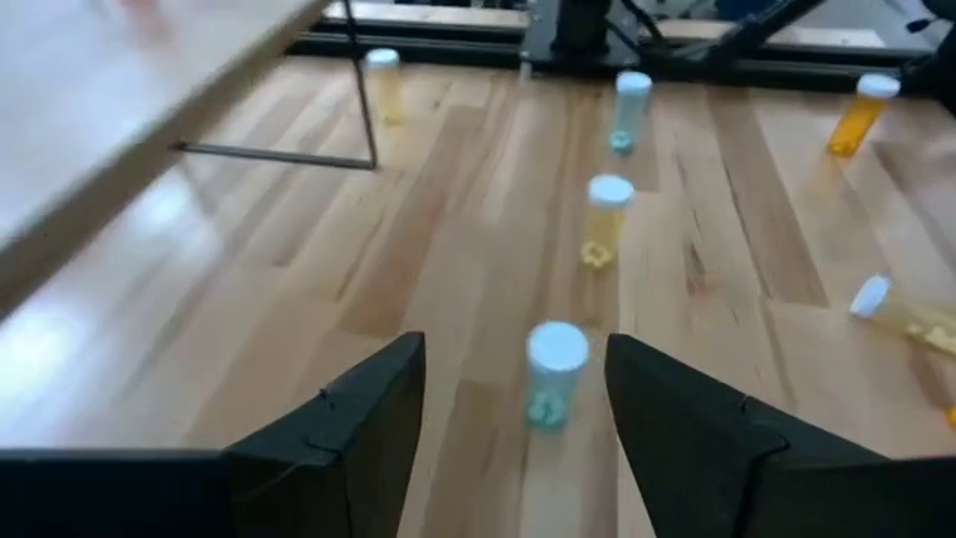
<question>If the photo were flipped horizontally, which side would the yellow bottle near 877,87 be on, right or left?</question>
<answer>left</answer>
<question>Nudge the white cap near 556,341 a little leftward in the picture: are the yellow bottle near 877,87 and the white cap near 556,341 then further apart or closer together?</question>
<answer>further apart</answer>
